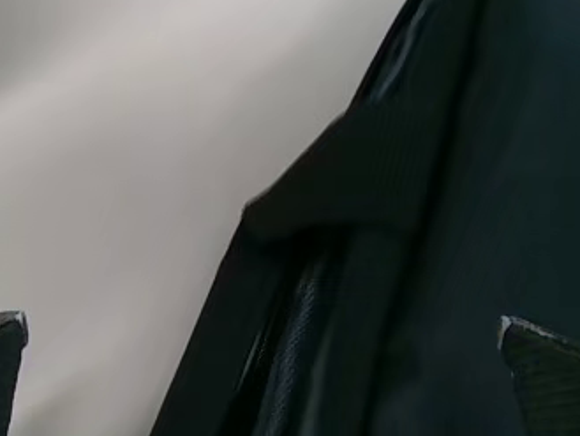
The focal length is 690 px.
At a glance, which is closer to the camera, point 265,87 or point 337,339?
point 337,339

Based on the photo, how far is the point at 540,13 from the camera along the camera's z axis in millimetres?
189

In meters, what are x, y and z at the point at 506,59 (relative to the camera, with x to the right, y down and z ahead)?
(0.052, -0.038, 0.179)

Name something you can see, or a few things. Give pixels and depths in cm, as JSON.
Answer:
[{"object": "black fabric", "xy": [482, 210], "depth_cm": 15.6}]

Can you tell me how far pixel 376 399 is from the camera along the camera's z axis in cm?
12.6

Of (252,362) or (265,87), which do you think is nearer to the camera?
(252,362)

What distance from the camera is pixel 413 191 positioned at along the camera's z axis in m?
0.148

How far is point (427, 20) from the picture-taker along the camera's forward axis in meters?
0.179

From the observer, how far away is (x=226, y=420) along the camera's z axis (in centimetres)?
12.0

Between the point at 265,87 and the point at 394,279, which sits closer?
the point at 394,279

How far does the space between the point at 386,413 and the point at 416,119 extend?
0.066m

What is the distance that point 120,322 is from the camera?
14.2 cm

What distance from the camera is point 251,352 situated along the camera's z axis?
5.04 inches

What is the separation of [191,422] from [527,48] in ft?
0.412

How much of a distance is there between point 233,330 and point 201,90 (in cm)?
7.6

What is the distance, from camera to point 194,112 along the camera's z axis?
178 mm

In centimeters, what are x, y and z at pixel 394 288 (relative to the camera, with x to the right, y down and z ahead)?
(2.0, 1.4, 13.7)

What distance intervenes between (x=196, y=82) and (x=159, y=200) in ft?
0.126
